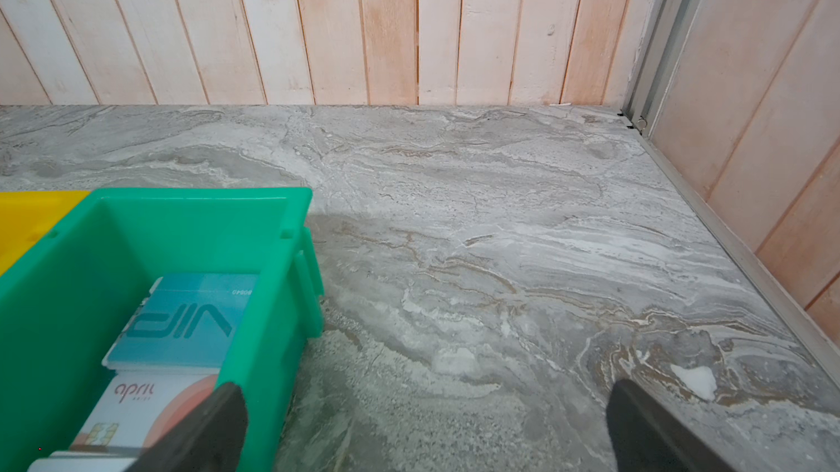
How far does the TCP still need to travel forward to reach the level of the blue VIP card? Answer in centimetres.
8.5 cm in the pointing direction.
In which direction and by how much should the end effector translate sideways to align with the blue VIP card? Answer in centimetres.
Maybe 12.7 cm left.
